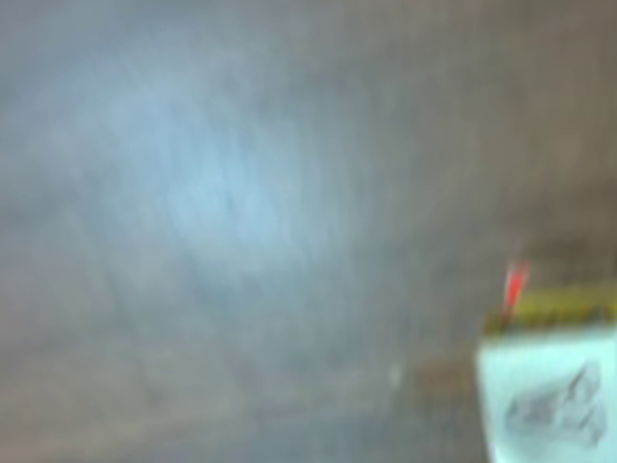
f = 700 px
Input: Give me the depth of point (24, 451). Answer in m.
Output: 0.321 m
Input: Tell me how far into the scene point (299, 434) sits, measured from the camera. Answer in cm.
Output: 26.4 cm
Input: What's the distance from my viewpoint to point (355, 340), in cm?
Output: 24.9 cm
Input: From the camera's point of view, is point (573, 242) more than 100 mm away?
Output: yes
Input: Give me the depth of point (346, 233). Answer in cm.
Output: 24.4 cm
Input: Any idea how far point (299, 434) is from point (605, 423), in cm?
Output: 15.0 cm
